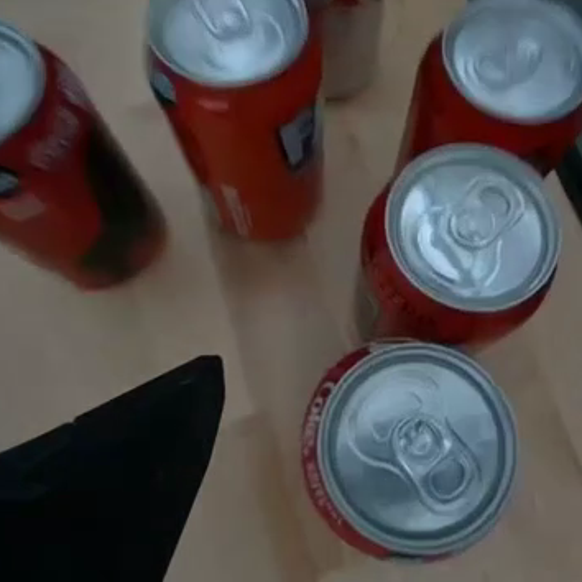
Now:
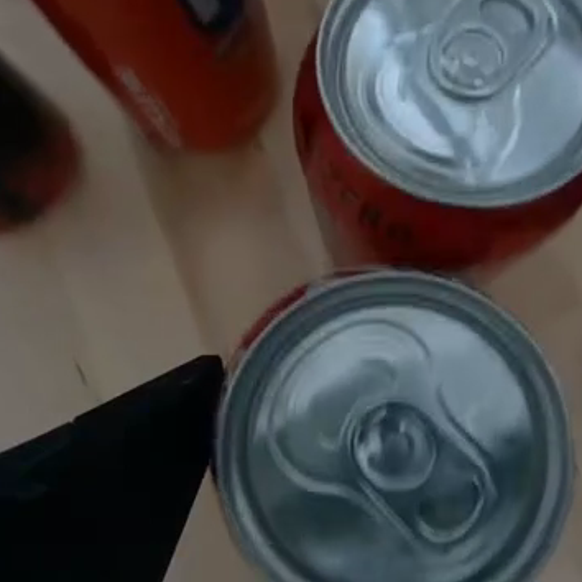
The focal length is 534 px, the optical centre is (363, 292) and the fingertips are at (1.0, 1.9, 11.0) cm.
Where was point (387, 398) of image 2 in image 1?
[416, 415]
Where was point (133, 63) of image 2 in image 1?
[237, 185]
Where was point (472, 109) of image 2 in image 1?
[473, 253]
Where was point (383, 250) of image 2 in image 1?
[411, 329]
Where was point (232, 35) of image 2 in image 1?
[305, 169]
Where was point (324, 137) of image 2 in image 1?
[383, 260]
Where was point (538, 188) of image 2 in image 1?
[508, 302]
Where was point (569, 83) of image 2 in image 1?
[529, 240]
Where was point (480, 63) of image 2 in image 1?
[479, 228]
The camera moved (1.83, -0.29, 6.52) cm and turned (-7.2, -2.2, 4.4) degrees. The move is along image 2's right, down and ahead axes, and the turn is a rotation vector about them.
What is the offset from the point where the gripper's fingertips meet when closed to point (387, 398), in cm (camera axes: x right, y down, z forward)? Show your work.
Match in image 1: (416, 415)
Lens distortion: small
Without the rotation = (416, 415) rotated by (7.2, 2.2, -4.4) degrees = (442, 341)
Shift in y = 341 - 398 = -57 px
Pixels from centre = 341 - 292 = 49 px
Depth = (focal length * move down - pixels from centre * move ahead) / shift = (534 * (-0.29) - 49 * 6.52) / (-57) = (-154.86 - 319.48) / (-57) = -474.34 / (-57) = 8.3 cm
Right of the camera = (x - centre x) * depth / focal length = (387 - 363) * 8.3 / 534 = 0.4 cm
Down from the camera = (y - centre y) * depth / focal length = (398 - 292) * 8.3 / 534 = 1.6 cm
From the fingertips = (right, down, depth) - fingertips = (0.4, 1.6, 8.3) - (1.0, 1.9, 11.0) = (-0.6, -0.3, -2.7) cm
If I closed now, would that point be between the fingertips? maybe
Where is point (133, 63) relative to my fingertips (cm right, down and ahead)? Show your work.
Match in image 1: (237, 185)
Lens distortion: small
Without the rotation = (237, 185) rotated by (7.2, 2.2, -4.4) degrees = (244, 124)
Shift in x = 244 - 133 = 111 px
Pixels from centre = 244 - 363 = -119 px
Depth = (focal length * move right - pixels from centre * move ahead) / shift = (534 * 1.83 - (-119) * 6.52) / 111 = (977.22 - (-775.88)) / 111 = 1753.1 / 111 = 15.8 cm
Right of the camera ≈ -6.9 cm
Down from the camera ≈ -6.9 cm
From the fingertips = (right, down, depth) - fingertips = (-6.9, -6.9, 15.8) - (1.0, 1.9, 11.0) = (-7.9, -8.8, 4.8) cm
If I closed now, would that point be between the fingertips? no
